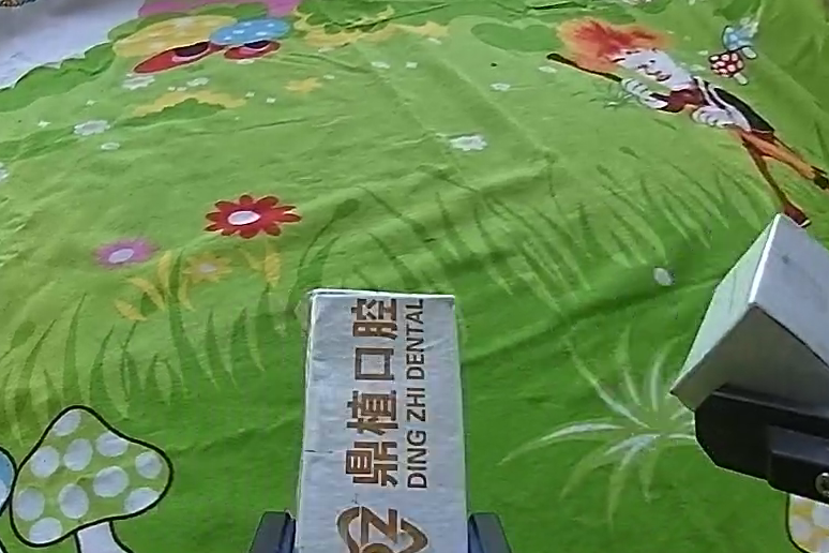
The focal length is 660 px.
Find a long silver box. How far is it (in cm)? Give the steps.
Position in the image: (382, 475)
Opposite edges: (298, 488), (467, 497)
Apparent span = sqrt((467 - 298)^2 + (497 - 488)^2) = 169 px
True span: about 3.0 cm
Depth = focal length * true span / apparent span = 660 * 3.0 / 169 = 11.7 cm
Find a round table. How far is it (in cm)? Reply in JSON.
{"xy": [281, 132], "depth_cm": 33.4}
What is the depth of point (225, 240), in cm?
27.8
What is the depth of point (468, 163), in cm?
32.7
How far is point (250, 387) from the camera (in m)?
0.236
